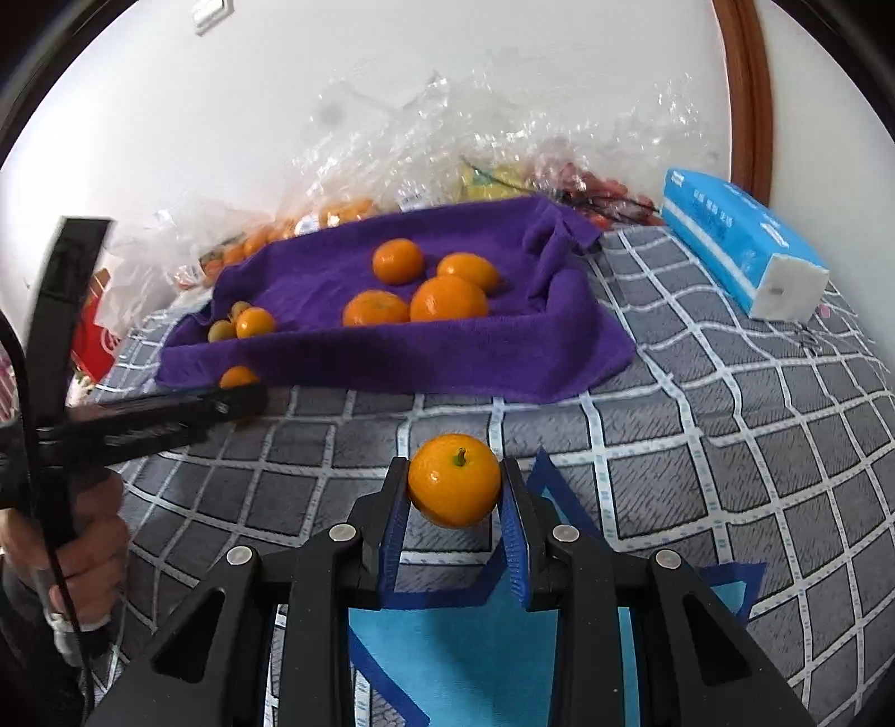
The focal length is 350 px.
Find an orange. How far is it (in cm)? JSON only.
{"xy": [455, 473], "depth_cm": 9.8}
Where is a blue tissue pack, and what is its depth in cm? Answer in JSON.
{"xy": [734, 253], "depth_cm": 16.8}
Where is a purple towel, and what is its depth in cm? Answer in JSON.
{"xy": [548, 341], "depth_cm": 15.3}
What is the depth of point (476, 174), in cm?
33.3
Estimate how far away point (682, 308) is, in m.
0.182
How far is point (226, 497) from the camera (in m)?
0.152
